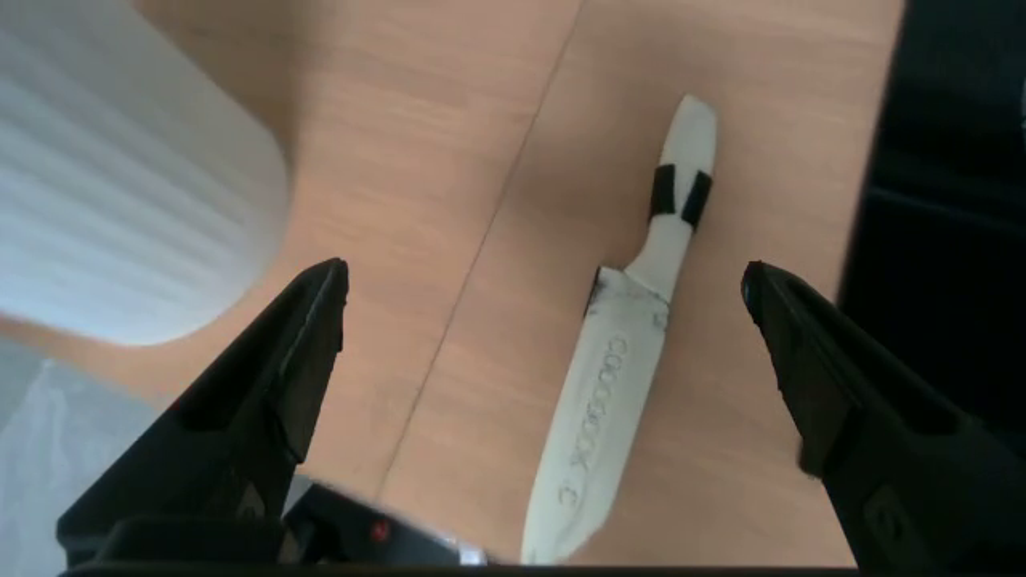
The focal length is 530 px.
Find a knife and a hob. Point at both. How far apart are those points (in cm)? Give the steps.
Knife: pixel (606, 414), depth ≈ 25.3 cm
Hob: pixel (954, 145), depth ≈ 28.1 cm
Gap in the image plane ≈ 23.8 cm
Depth gap = 28.1 - 25.3 = 2.8 cm
Straight-line distance = √(gap in the image plane² + depth gap²) = √(23.8² + 2.8²) = 24.0 cm
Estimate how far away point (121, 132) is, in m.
0.205
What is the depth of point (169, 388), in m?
0.298
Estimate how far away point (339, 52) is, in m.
0.344
